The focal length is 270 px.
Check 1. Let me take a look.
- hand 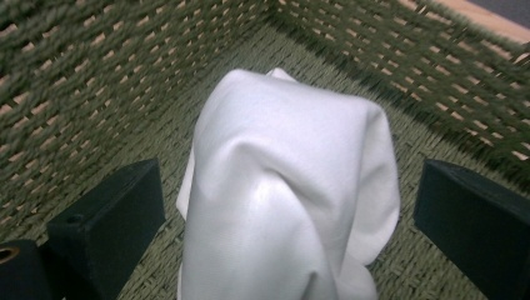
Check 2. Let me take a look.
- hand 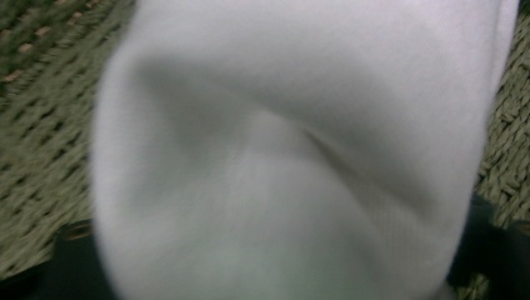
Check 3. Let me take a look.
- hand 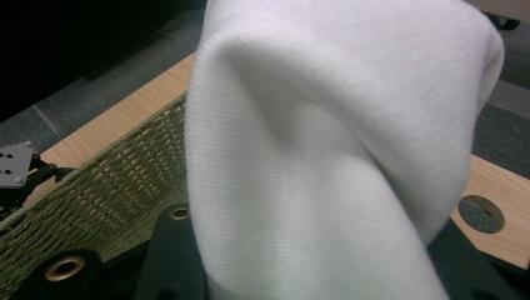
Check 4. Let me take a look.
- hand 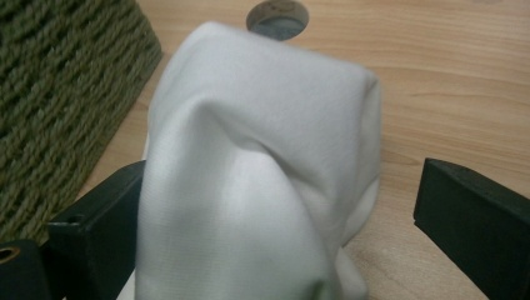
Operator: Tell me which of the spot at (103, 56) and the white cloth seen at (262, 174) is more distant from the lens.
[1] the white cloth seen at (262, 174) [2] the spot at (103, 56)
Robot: [2] the spot at (103, 56)
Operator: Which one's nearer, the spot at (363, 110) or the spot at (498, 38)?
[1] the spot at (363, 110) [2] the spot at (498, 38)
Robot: [1] the spot at (363, 110)
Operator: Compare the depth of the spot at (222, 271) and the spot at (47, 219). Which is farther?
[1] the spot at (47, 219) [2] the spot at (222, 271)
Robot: [1] the spot at (47, 219)
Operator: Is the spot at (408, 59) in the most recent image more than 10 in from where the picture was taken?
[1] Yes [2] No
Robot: [2] No
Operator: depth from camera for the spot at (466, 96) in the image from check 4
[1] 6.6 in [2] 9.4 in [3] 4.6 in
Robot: [1] 6.6 in
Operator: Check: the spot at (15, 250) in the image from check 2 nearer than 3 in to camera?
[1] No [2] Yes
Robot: [1] No
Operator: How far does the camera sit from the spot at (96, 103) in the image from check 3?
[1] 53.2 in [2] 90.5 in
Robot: [1] 53.2 in
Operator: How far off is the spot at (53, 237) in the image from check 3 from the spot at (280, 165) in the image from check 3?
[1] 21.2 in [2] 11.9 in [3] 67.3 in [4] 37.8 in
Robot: [2] 11.9 in
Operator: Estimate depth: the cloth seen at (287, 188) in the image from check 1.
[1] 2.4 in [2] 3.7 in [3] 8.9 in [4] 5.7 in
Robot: [2] 3.7 in
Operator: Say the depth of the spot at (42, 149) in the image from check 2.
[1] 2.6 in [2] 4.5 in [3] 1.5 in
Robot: [2] 4.5 in
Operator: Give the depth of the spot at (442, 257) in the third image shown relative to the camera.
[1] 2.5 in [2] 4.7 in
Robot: [1] 2.5 in
